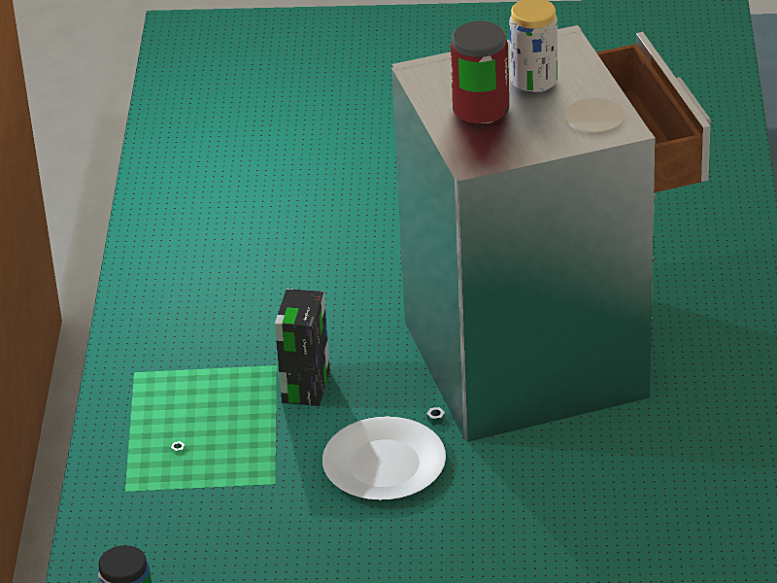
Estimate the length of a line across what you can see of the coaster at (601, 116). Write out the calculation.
Actual span ~ 8.8 cm
Opposite edges: (565, 116), (624, 116)
Span in the image = 624 - 565 = 59 px
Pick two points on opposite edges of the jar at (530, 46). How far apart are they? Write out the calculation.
Actual span ~ 7.1 cm
Opposite edges: (510, 46), (557, 46)
Span in the image = 557 - 510 = 47 px
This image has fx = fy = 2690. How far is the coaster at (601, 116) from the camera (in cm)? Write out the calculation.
Depth = focal length * actual span / span in the image = 2690 * 8.8 / 59 = 401.2 cm
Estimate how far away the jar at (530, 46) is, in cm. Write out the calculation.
Depth = focal length * actual span / span in the image = 2690 * 7.1 / 47 = 406.4 cm
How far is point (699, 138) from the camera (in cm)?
411.6
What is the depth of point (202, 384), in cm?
445.0
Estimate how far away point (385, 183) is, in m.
4.87
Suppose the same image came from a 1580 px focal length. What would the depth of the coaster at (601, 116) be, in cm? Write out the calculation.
Depth = focal length * actual span / span in the image = 1580 * 8.8 / 59 = 235.7 cm
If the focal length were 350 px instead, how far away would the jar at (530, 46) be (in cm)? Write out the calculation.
Depth = focal length * actual span / span in the image = 350 * 7.1 / 47 = 52.9 cm
